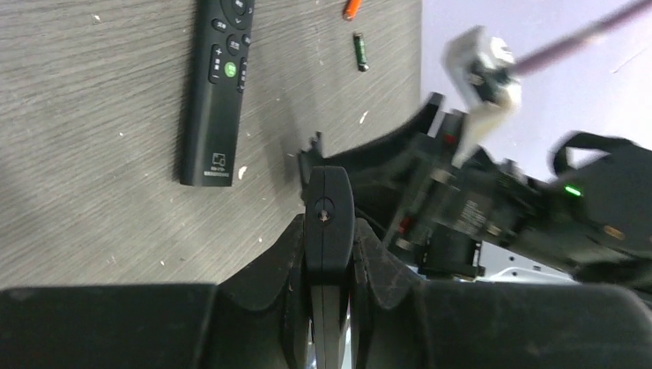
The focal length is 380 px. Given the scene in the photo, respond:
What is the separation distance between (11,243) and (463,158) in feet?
0.763

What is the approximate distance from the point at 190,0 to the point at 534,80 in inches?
24.49

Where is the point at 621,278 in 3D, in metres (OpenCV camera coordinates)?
(0.191, 0.061, 0.241)

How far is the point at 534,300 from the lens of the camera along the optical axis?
0.109 ft

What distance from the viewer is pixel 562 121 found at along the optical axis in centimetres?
66.2

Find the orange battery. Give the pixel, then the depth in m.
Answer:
(354, 2), 0.384 m

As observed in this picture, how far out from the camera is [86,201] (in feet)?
0.582

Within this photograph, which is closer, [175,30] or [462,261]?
[175,30]

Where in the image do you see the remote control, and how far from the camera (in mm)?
[215,105], 222 mm

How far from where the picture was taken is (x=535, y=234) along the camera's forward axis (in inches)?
9.73

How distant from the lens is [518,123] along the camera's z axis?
2.280 ft

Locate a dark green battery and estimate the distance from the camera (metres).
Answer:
[360, 52], 0.419 metres

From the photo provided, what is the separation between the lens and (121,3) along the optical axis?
6.97 inches

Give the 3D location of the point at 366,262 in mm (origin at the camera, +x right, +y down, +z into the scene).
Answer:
(10, 20, 95)

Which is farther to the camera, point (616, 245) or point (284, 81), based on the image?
point (284, 81)

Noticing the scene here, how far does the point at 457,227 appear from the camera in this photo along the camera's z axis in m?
0.268

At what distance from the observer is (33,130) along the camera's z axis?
0.505ft

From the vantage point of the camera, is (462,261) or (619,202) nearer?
(619,202)

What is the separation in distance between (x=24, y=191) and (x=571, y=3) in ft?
2.322

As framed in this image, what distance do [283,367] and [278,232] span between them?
26.9 centimetres
